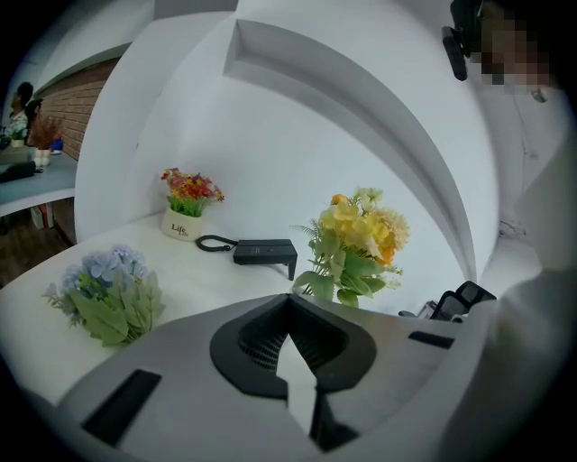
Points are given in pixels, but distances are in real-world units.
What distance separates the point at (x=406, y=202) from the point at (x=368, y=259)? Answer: 0.674 m
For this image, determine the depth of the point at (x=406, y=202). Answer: 0.556 m
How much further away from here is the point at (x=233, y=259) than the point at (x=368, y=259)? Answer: 0.226 m
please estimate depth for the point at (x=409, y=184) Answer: 0.534 m
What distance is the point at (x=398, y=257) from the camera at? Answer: 0.636 m
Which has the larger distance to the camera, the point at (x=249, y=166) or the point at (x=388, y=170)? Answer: The point at (x=388, y=170)
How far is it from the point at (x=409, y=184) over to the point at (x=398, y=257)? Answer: 0.401 m
